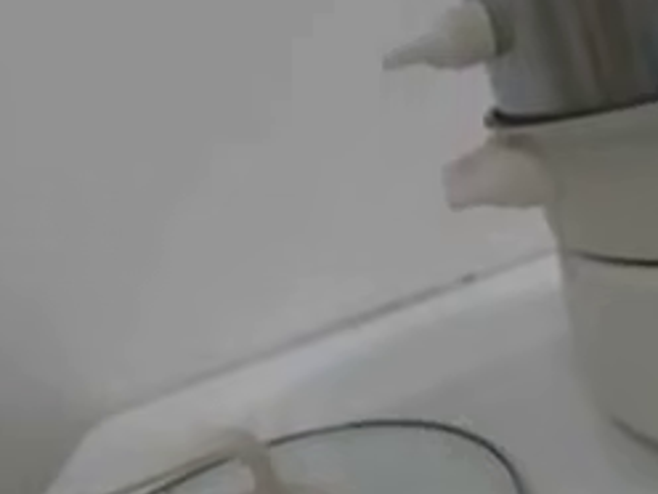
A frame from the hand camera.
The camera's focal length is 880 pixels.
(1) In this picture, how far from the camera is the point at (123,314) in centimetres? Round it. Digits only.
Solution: 74
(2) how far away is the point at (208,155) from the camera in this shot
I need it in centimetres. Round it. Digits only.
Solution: 71
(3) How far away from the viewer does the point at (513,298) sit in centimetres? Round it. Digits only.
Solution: 63
